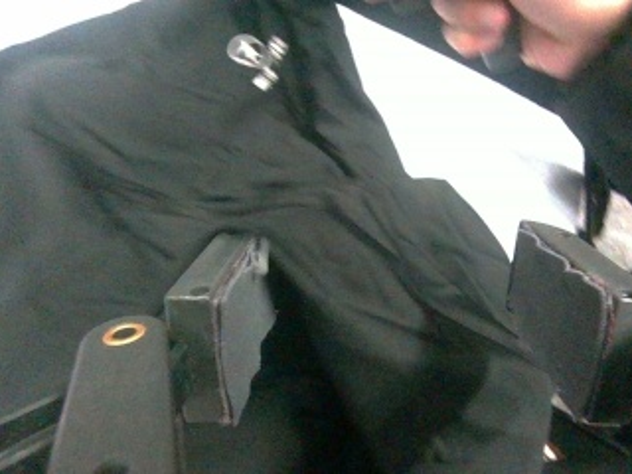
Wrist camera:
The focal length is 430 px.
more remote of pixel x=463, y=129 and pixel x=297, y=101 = Pixel x=463, y=129.
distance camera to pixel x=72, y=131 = 0.217 metres.
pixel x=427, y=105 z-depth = 0.310 metres.
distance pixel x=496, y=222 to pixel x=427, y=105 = 0.110 metres.
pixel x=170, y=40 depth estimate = 0.266 metres.
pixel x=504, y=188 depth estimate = 0.271 metres.
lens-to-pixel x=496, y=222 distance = 0.250 metres.
